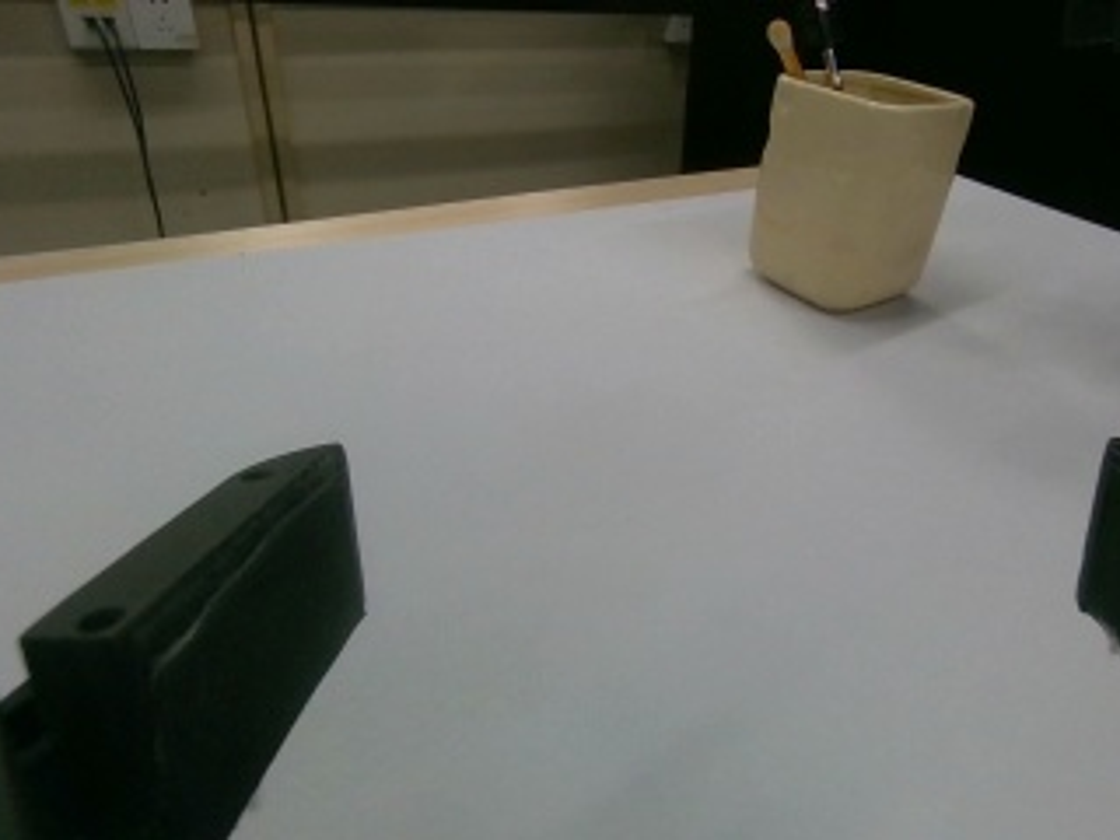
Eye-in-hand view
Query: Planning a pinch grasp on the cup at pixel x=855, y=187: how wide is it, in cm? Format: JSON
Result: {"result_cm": 9.8}
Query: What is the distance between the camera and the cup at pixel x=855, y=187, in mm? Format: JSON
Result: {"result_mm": 373}
